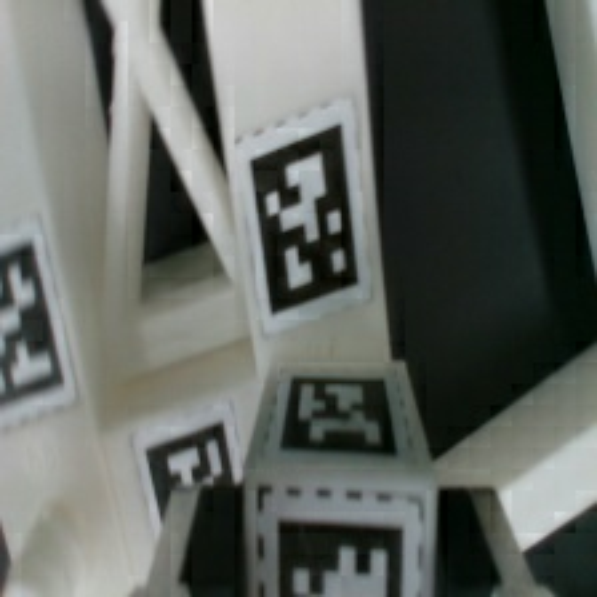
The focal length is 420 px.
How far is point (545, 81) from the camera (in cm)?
17.6
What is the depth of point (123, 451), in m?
0.102
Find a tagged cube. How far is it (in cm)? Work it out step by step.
Pixel: (339, 497)
Edges: (246, 481), (433, 481)
Span in the image = 433 − 246 = 187 px
Real span ≈ 2.8 cm
Depth = focal length × real span / span in the image = 420 × 2.8 / 187 = 6.3 cm
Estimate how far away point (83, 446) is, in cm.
10.2
